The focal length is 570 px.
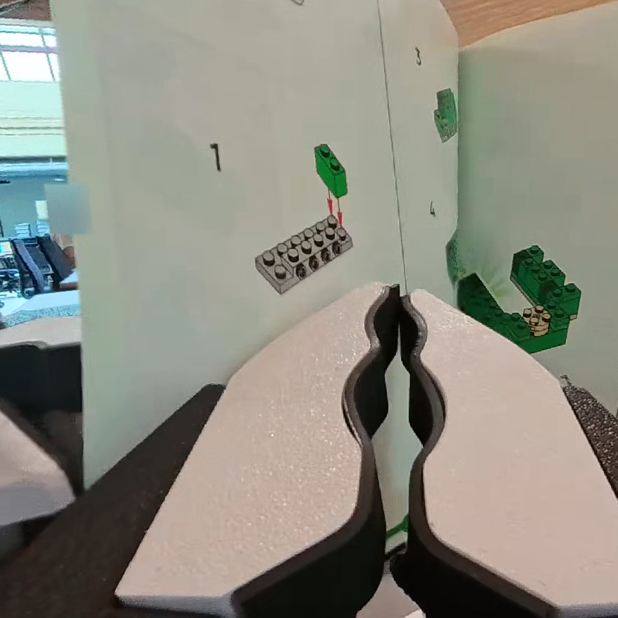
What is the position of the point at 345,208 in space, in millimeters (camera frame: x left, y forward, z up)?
(-11, 156, 27)

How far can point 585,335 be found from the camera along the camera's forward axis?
0.185 metres

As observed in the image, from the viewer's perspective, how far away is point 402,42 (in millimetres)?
192

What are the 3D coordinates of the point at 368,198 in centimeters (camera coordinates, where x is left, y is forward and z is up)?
(-1.9, 16.6, 3.2)

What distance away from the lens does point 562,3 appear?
0.705ft

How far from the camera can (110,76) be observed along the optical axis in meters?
0.106

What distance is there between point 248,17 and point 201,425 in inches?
3.60

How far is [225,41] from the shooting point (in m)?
0.125

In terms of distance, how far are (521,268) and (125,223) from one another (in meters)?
0.153

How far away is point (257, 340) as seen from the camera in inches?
4.91

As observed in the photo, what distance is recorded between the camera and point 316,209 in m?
0.146

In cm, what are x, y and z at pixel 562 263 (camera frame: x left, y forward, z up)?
(-9.3, 19.6, 1.7)

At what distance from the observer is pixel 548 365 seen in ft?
0.639

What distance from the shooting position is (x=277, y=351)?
0.346ft
